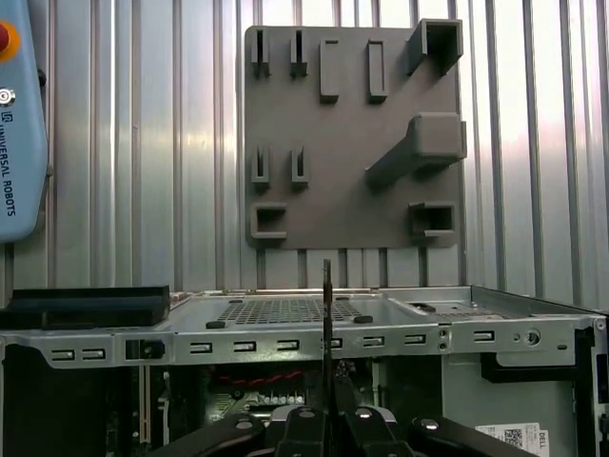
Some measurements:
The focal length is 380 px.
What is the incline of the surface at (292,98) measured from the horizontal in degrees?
1
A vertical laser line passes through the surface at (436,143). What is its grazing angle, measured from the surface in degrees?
90
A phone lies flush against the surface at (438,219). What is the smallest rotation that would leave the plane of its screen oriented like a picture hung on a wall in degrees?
19
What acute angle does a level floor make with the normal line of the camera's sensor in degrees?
86
